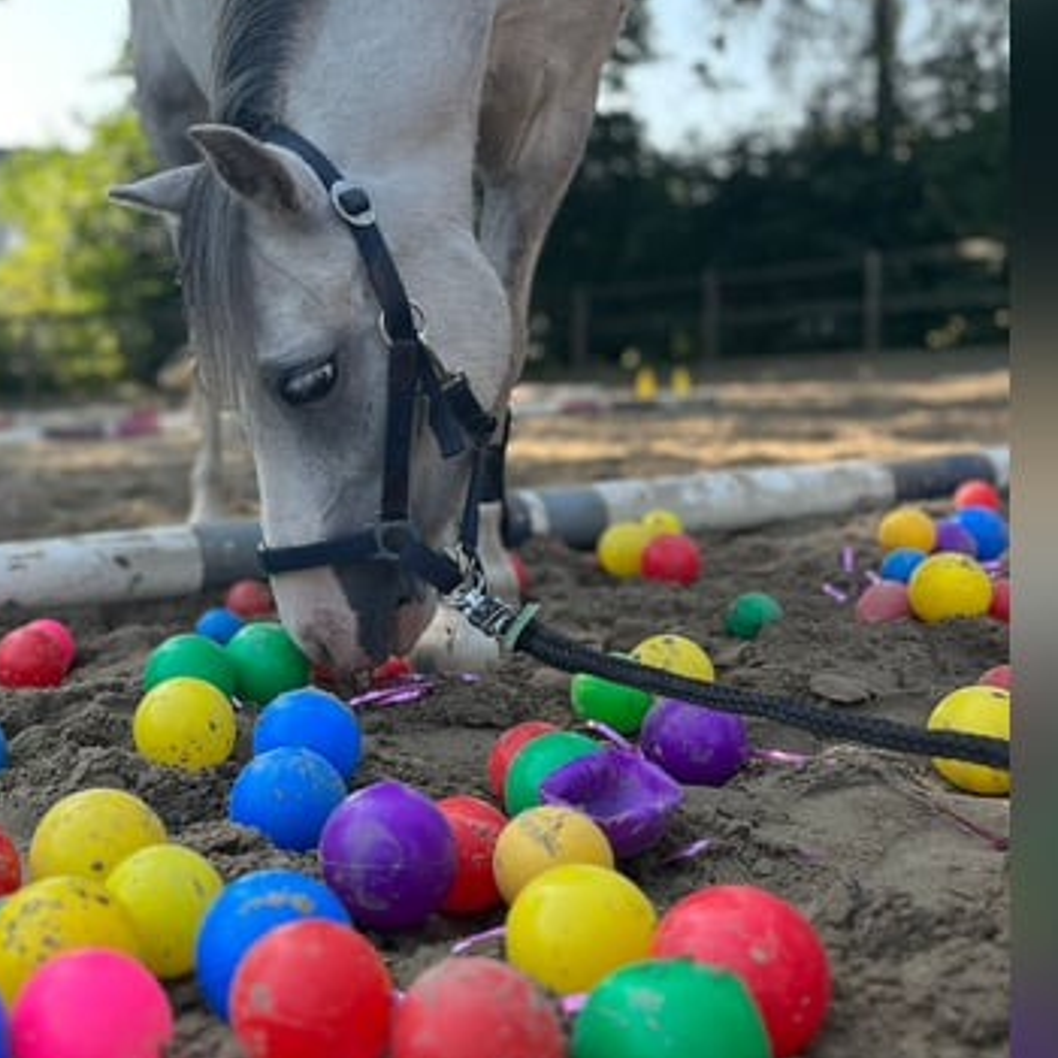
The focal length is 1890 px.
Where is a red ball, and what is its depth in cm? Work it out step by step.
Position in the image: (757, 956)
Edges: (687, 896), (823, 1014)
Size in the image = √((823 - 687)² + (1014 - 896)²) = 180 px
Real size ≈ 7.2 cm
Distance = focal length · real size / size in the image = 1890 · 7.2 / 180 = 75.6 cm
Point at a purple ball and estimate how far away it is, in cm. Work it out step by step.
Position in the image: (388, 856)
Edges: (367, 787), (409, 926)
Size in the image = √((409 - 367)² + (926 - 787)²) = 145 px
Real size ≈ 6.9 cm
Distance = focal length · real size / size in the image = 1890 · 6.9 / 145 = 89.9 cm
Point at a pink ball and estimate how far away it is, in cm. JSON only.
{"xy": [89, 1035], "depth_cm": 70.5}
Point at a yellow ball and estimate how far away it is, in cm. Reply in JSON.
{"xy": [49, 929], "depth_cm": 78.0}
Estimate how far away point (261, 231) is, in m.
1.225
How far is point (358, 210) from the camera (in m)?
1.220
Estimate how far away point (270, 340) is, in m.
1.220
